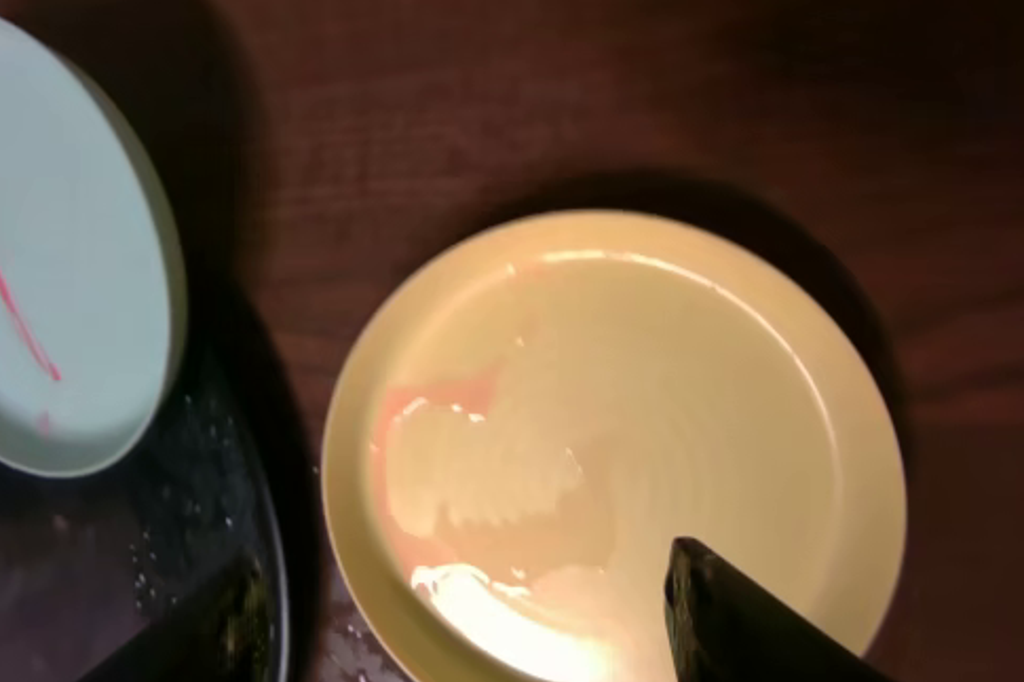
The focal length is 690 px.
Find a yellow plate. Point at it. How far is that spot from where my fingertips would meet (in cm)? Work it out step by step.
Where the fingertips would meet: pixel (446, 603), depth ≈ 9.5 cm
Yellow plate: pixel (607, 398), depth ≈ 23.1 cm
Ahead = object depth − fingertip depth = 23.1 − 9.5 = 13.6 cm
Right of the fingertips ≈ 5.4 cm
Down from the fingertips ≈ -1.9 cm
Distance = √(ahead² + right² + down²) = √(13.6² + 5.4² + (-1.9)²) = 14.8 cm
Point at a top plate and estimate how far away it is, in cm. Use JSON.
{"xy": [11, 235], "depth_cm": 28.8}
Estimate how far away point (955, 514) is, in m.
0.213
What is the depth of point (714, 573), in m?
0.080
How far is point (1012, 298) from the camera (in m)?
0.204
